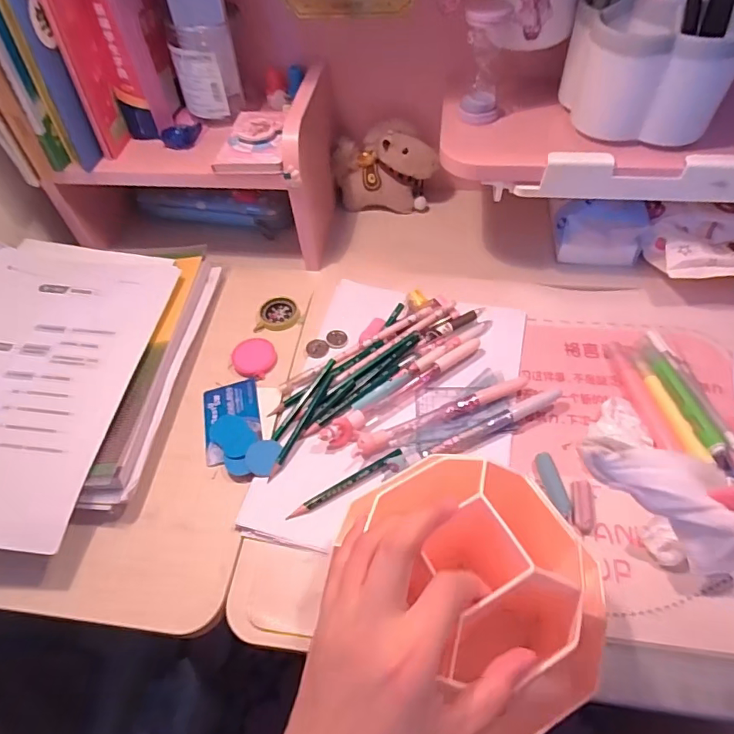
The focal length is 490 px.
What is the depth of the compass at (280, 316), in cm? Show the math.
Edge pixels: (257, 316), (302, 316)
True size across the view ~ 5.1 cm
Apparent size = 302 - 257 = 45 px
Depth = focal length * true size / apparent size = 490 * 5.1 / 45 = 55.5 cm
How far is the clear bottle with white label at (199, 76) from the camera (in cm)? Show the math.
Edge pixels: (179, 41), (202, 119)
True size across the view ~ 9.1 cm
Apparent size = sqrt((202 - 179)**2 + (119 - 41)**2) = 81 px
Depth = focal length * true size / apparent size = 490 * 9.1 / 81 = 55.0 cm
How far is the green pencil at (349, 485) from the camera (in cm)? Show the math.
Edge pixels: (287, 518), (402, 453)
True size across the view ~ 11.4 cm
Apparent size = sqrt((402 - 287)**2 + (518 - 453)**2) = 132 px
Depth = focal length * true size / apparent size = 490 * 11.4 / 132 = 42.3 cm
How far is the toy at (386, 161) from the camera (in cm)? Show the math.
Edge pixels: (332, 165), (439, 165)
True size across the view ~ 13.7 cm
Apparent size = 439 - 332 = 107 px
Depth = focal length * true size / apparent size = 490 * 13.7 / 107 = 62.7 cm
